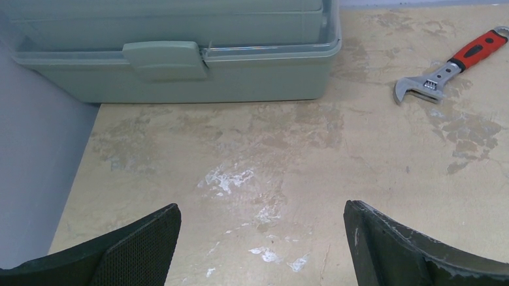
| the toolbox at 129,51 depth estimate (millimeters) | 326 |
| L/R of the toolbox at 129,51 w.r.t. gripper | left |
